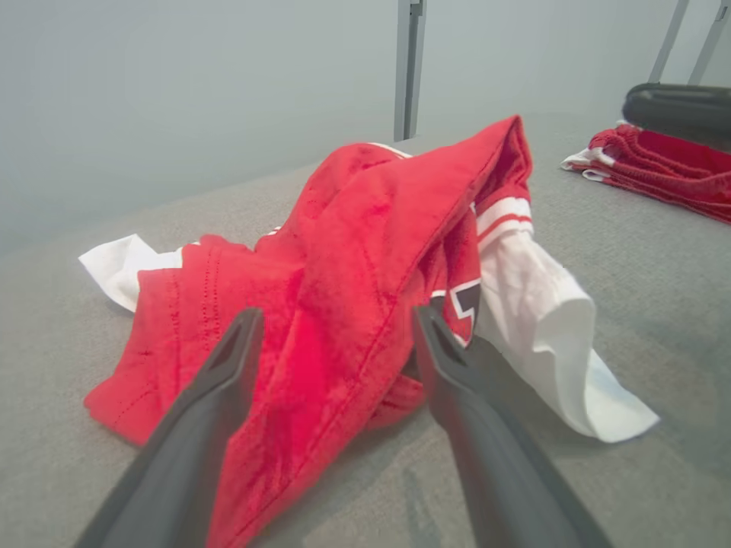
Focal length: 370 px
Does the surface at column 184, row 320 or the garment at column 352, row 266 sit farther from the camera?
The surface at column 184, row 320.
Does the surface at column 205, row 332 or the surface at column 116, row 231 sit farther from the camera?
The surface at column 116, row 231.
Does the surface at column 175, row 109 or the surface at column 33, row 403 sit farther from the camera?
The surface at column 175, row 109.
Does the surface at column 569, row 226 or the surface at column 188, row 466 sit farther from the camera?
The surface at column 569, row 226.
